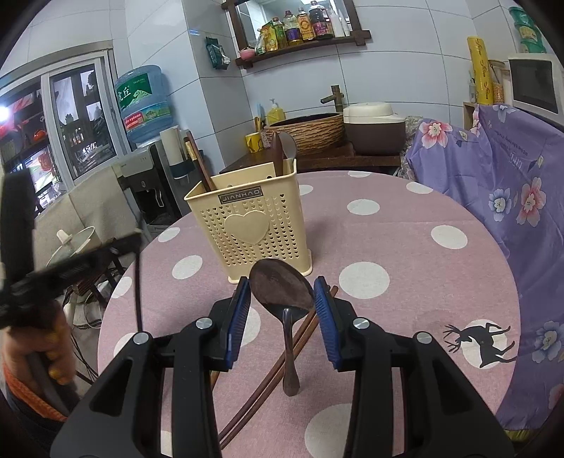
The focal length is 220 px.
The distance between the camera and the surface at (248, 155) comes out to 44.3 in.
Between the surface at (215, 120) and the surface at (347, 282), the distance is 38.4 in.
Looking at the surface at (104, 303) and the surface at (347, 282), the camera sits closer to the surface at (347, 282).
